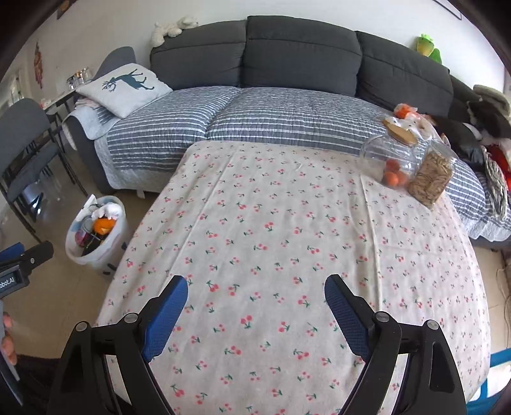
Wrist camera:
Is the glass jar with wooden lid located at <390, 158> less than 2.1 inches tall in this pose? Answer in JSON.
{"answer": false}
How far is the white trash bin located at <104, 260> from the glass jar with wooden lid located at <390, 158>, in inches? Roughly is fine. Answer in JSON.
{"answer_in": 25}
